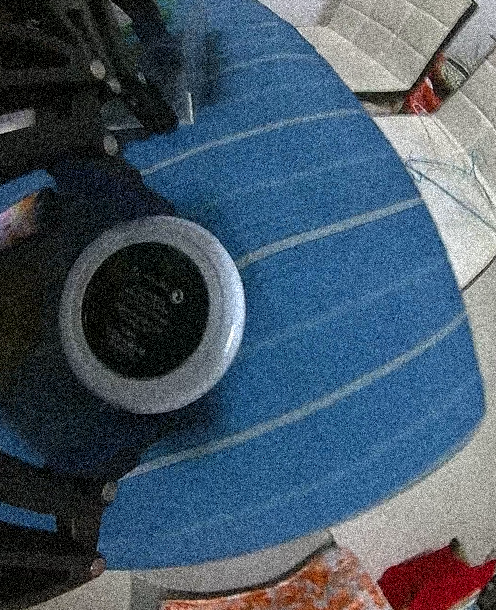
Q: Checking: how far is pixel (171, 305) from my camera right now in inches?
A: It's roughly 3.3 in from the lens.
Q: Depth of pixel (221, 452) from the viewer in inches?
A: That's 3.9 in.
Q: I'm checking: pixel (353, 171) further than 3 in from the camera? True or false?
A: true
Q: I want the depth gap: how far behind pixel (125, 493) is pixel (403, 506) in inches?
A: 17.5 in behind.
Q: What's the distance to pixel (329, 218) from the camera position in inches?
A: Approximately 4.5 in.
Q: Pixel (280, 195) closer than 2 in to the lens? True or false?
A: false
